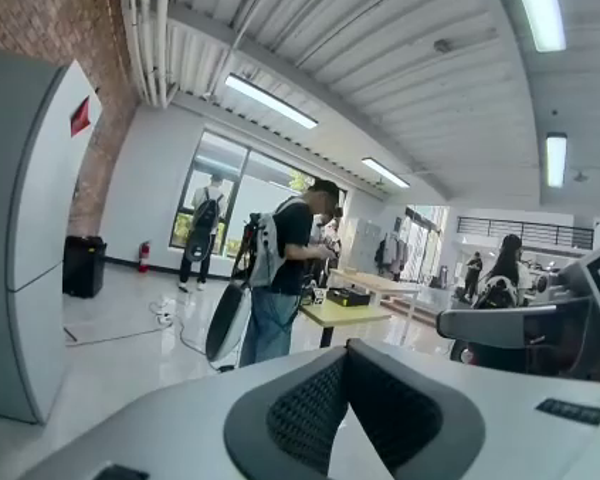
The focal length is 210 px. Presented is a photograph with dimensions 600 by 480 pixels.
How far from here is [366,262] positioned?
5.087 meters

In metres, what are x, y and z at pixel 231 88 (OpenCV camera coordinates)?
(-1.040, -2.113, 2.694)

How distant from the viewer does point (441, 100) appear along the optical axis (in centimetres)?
166.5

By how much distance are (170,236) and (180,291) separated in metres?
1.083

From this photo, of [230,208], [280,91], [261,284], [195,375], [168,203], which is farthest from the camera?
[230,208]

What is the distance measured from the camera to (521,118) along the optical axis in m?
1.277

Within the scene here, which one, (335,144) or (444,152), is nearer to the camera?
(444,152)

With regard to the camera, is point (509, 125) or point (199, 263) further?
point (199, 263)

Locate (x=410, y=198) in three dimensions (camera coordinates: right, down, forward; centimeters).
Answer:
(240.3, -94.0, 424.3)

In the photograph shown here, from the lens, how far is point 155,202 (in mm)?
3135

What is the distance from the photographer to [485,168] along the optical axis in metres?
2.421

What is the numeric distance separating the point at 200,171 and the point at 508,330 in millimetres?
4173

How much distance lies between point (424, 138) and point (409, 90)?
94.8 centimetres

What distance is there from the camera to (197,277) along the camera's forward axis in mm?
3197

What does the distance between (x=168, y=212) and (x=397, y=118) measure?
3602mm

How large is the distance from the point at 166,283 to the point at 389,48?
375.8 centimetres

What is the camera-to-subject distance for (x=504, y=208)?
112.82 inches

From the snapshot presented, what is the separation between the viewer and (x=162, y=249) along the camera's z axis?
327.0 cm

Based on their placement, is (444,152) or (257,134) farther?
(257,134)

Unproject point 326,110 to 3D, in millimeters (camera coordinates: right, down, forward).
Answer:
(270, -1537, 2297)

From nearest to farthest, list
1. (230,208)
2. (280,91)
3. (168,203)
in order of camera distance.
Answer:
(280,91) → (168,203) → (230,208)

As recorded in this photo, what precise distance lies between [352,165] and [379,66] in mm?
2744

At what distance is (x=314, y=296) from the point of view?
4.081 feet
